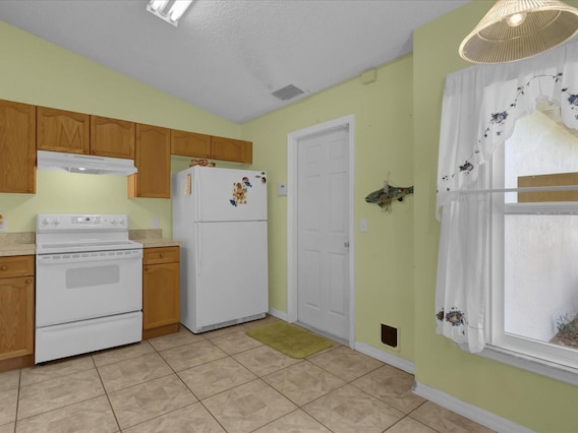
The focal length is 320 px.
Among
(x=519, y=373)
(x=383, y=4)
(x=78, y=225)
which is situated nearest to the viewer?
(x=519, y=373)

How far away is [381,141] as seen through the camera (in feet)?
9.00

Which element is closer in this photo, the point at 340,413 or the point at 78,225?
the point at 340,413

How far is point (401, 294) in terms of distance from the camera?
2597mm

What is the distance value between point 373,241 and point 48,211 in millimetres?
3096

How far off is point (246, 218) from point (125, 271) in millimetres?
1321

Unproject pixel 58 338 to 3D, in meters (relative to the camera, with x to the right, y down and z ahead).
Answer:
(-1.90, 1.01, 2.70)

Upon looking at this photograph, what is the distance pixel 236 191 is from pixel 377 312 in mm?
1912

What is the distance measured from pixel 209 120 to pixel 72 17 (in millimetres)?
1668

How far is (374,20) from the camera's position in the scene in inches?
87.6

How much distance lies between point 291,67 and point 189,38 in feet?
2.93

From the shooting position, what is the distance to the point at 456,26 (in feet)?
6.66

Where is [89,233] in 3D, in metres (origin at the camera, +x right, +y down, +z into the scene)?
(-2.02, 0.17, 3.30)

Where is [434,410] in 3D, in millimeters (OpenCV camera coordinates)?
(918, 1227, 2048)

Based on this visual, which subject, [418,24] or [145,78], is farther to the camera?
[145,78]

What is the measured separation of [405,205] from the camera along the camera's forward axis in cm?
256

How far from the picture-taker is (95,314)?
2866 mm

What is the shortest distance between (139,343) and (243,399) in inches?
59.1

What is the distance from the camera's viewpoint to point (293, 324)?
3.62 metres

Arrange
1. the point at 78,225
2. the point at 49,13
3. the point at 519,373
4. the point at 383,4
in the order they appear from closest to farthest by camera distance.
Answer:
1. the point at 519,373
2. the point at 383,4
3. the point at 49,13
4. the point at 78,225

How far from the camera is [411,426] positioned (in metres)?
1.89

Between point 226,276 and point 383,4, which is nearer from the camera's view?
point 383,4

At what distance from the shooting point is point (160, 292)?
3.30m
